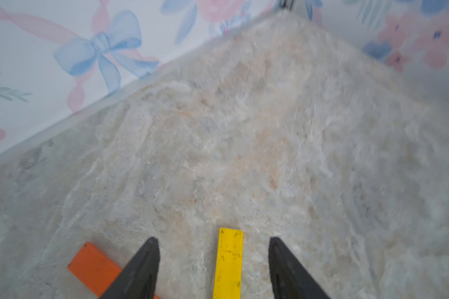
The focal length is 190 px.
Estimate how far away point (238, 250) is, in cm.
22.9
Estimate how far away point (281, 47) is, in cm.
43.5
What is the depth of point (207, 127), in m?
0.330
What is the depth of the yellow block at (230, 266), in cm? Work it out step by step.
Physical span ≈ 2.9 cm
Edges: (216, 266), (241, 267)
Span in the image = √((241 - 216)² + (267 - 266)²) = 25 px
Distance from the camera = focal length × physical span / span in the image = 190 × 2.9 / 25 = 22.0 cm
